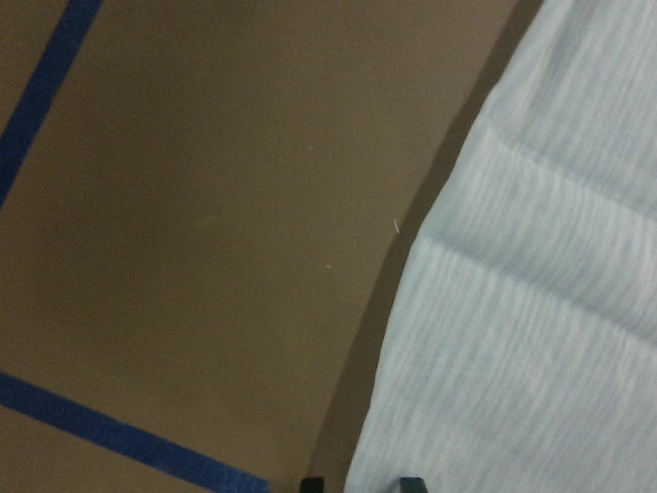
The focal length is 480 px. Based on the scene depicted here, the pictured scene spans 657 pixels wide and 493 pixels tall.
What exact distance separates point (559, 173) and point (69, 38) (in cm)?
17.2

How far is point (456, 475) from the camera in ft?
0.530

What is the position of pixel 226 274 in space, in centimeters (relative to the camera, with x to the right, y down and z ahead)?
(-3.4, 0.8, 15.9)

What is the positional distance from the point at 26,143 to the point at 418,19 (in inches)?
5.42

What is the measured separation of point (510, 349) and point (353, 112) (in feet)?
0.319

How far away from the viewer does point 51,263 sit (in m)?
0.155

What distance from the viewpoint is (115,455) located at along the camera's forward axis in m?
0.155

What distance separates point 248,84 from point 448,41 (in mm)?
71

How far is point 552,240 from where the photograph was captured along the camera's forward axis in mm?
165

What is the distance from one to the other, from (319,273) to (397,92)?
0.068 m

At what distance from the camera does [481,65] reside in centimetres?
16.7

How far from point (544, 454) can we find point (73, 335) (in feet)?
0.535

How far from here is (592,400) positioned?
16.5cm

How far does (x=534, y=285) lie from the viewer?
0.164m

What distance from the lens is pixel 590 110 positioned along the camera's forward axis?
0.168 m

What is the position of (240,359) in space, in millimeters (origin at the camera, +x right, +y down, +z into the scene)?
(-29, 37, 159)

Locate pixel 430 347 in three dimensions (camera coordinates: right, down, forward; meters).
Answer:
(0.034, 0.033, 0.162)

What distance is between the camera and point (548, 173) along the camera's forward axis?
0.166 meters
